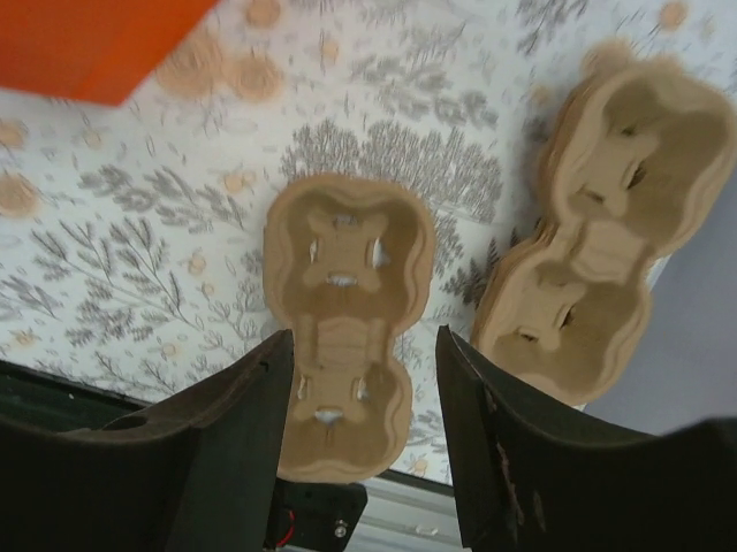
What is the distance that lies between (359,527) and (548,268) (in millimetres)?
275

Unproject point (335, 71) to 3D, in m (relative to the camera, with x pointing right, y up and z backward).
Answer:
(-0.021, 0.134, -0.289)

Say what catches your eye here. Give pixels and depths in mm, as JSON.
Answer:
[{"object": "brown pulp cup carrier", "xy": [346, 311], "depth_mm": 302}]

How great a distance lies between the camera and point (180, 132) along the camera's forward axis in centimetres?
28.7

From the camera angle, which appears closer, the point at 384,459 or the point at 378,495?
the point at 384,459

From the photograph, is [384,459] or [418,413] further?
[418,413]

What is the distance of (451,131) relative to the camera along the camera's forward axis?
309 mm

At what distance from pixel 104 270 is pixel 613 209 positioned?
348 millimetres

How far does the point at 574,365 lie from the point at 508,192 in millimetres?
131

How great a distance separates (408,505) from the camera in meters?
0.393

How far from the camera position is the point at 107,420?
0.337 meters

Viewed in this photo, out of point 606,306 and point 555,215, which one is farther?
point 606,306

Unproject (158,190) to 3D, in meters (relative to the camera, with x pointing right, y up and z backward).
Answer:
(-0.138, 0.060, -0.295)

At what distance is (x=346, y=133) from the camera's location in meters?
0.301

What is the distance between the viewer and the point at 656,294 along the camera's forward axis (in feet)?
1.263

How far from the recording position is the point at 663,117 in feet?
0.860

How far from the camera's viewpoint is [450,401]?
0.406ft

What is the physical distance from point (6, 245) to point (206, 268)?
0.127 m
